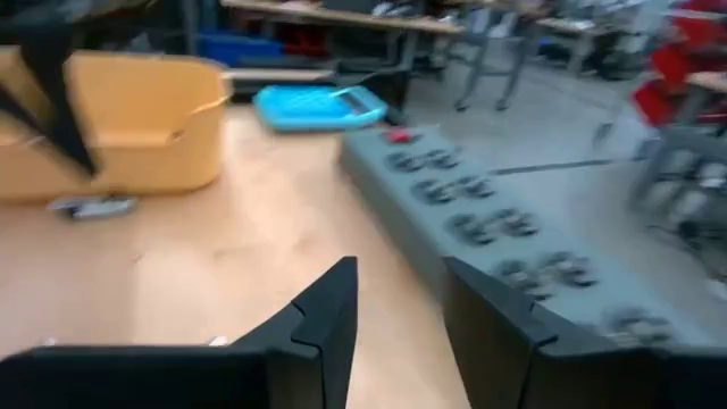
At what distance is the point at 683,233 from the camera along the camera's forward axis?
6.382ft

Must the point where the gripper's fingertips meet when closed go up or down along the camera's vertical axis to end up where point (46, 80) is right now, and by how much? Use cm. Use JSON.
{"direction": "up", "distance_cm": 8.2}

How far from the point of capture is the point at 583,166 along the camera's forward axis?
2.568 meters

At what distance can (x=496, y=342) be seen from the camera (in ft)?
0.230

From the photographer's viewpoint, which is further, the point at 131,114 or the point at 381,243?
the point at 131,114

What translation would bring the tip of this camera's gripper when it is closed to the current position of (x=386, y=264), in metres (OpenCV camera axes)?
(0.005, 0.024, 0.162)

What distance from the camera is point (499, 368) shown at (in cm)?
7.0

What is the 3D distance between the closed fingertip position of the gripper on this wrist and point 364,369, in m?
0.111

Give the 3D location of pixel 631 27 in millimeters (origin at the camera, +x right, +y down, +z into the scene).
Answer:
(3166, -2134, 4349)

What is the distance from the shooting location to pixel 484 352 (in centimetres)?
7.5

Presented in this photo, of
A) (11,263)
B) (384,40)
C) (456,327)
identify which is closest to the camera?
(456,327)

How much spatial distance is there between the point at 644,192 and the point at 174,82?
2468 millimetres

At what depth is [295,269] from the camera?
0.828 ft

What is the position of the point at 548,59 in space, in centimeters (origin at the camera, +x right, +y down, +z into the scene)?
(246.5, -198.6, 494.0)

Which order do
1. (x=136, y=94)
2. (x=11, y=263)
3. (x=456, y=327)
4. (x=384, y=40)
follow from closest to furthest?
(x=456, y=327) < (x=11, y=263) < (x=136, y=94) < (x=384, y=40)

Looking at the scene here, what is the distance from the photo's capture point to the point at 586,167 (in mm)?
2573

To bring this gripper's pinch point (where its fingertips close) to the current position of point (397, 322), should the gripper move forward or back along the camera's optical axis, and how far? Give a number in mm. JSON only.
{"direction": "forward", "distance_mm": 118}

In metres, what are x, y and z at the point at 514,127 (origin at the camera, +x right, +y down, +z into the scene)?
(1.255, -0.667, 3.107)

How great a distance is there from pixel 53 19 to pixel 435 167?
266 mm

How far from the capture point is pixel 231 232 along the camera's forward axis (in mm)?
277

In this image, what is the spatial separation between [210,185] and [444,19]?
10.014 feet

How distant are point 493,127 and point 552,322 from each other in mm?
3216

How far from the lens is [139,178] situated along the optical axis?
0.285m

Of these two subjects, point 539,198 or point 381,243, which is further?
point 539,198

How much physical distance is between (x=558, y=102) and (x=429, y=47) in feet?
5.046

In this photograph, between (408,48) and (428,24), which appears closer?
(428,24)

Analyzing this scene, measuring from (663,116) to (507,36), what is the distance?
5.476 feet
